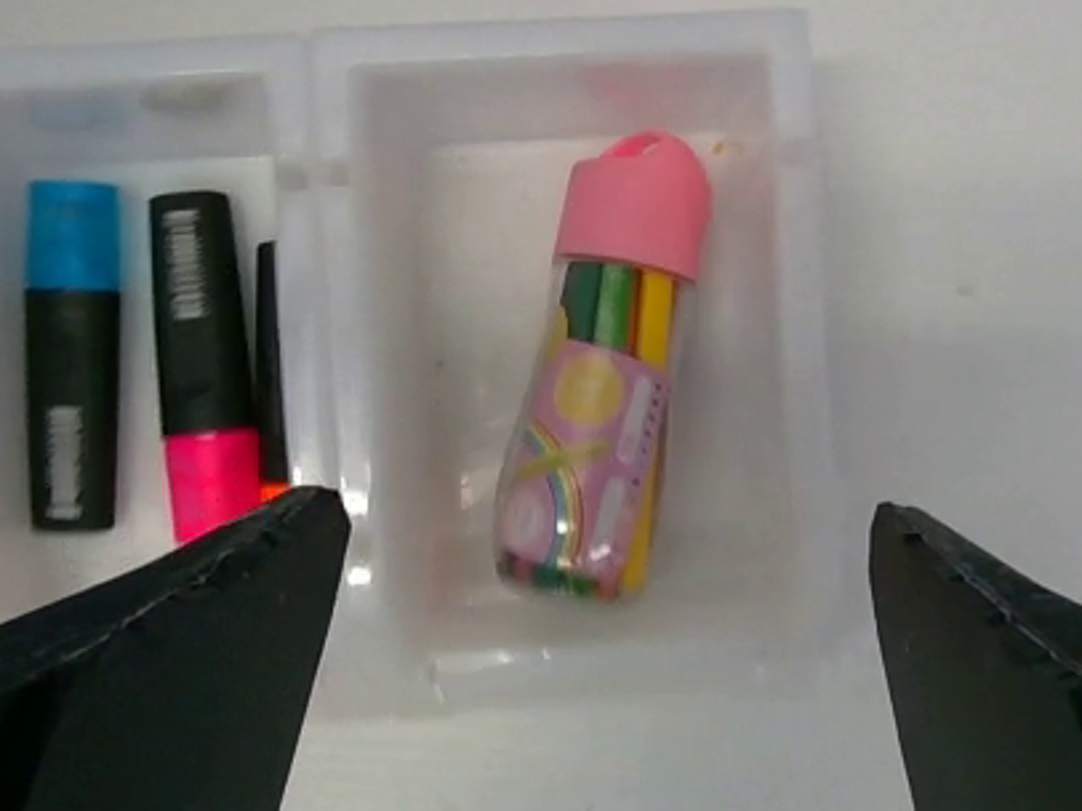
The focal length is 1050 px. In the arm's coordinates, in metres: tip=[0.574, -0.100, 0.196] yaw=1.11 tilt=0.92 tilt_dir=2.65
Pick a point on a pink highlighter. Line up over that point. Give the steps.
Pink highlighter: at (201, 358)
Spot straight below the gripper: (603, 482)
Offset right in the image ≈ -0.119 m
Offset up in the image ≈ 0.035 m
Image right, in the arm's axes = (cos(yaw), sin(yaw)) = (cos(1.11), sin(1.11)) = (0.445, 0.896)
Image up, in the arm's axes = (-sin(yaw), cos(yaw)) = (-0.896, 0.445)
Move = offset right × image right + offset up × image up = -0.119 × (0.445, 0.896) + 0.035 × (-0.896, 0.445) = (-0.084, -0.091) m
Goal = tip + move = (0.574, -0.100) + (-0.084, -0.091) = (0.490, -0.191) m
Distance to move = √((-0.084)² + (-0.091)²) = 0.124 m
Lined up to begin with (within 0.02 m)? 0.124 ≥ 0.02, so no
